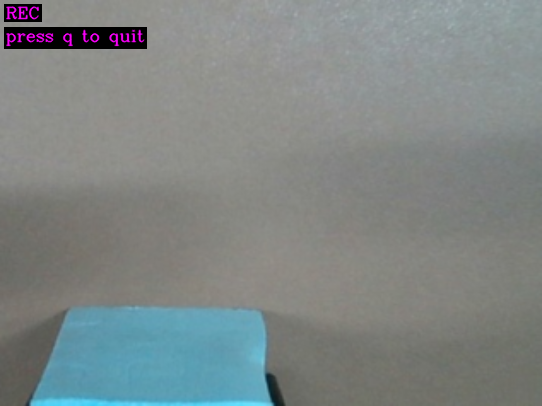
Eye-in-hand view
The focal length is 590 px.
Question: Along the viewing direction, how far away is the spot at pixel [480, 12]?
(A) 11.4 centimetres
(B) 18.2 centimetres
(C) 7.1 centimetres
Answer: B

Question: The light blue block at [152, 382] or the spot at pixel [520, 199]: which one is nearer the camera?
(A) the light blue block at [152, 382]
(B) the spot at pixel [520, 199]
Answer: A

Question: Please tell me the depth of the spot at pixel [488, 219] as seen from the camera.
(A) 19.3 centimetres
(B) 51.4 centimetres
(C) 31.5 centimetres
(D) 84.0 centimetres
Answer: A

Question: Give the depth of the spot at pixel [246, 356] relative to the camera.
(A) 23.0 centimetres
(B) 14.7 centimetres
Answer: B

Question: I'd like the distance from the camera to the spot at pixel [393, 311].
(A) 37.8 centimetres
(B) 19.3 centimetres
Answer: B

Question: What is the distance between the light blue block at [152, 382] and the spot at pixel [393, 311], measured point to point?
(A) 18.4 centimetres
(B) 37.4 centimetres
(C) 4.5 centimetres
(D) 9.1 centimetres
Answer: D

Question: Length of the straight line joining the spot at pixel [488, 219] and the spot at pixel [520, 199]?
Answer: 1.2 centimetres

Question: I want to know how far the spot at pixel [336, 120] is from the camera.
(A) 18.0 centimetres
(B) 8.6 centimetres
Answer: A

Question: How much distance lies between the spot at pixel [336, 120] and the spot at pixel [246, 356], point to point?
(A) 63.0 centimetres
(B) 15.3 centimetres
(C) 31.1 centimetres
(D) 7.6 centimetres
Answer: D

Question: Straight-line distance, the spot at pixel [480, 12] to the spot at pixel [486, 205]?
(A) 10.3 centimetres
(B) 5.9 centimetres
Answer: B

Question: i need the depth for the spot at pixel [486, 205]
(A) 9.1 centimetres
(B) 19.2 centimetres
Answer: B

